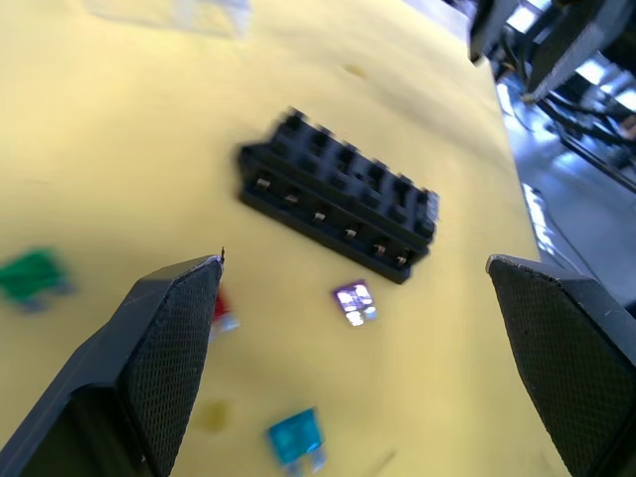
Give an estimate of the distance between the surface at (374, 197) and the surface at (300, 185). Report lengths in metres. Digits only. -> 0.033
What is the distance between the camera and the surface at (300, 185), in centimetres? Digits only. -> 17.3
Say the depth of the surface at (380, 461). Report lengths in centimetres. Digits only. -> 13.8
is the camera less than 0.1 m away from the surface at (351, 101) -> no
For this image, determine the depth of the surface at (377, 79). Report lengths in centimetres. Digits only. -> 31.5
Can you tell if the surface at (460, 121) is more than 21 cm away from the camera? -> yes
